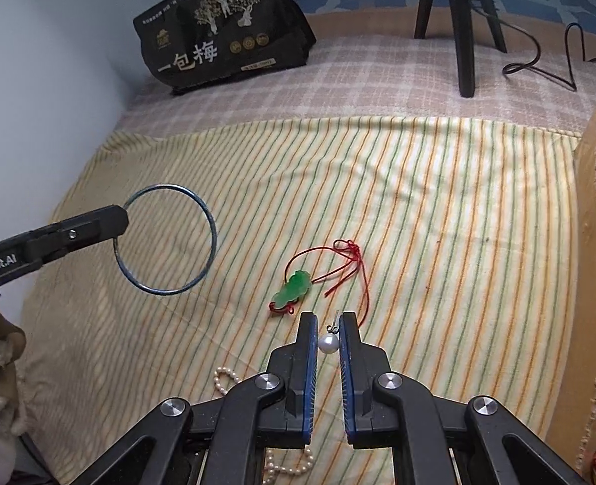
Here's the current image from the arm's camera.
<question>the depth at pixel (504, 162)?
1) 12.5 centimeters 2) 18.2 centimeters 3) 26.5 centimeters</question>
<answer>2</answer>
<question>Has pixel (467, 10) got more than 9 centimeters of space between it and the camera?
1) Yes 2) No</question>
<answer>1</answer>
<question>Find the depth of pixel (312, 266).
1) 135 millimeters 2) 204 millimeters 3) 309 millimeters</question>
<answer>2</answer>
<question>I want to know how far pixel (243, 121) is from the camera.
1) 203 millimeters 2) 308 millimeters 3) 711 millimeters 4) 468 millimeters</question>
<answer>2</answer>
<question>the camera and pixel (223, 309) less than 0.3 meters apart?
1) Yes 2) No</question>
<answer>1</answer>
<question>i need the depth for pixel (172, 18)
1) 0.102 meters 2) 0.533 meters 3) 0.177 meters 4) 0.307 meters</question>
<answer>4</answer>
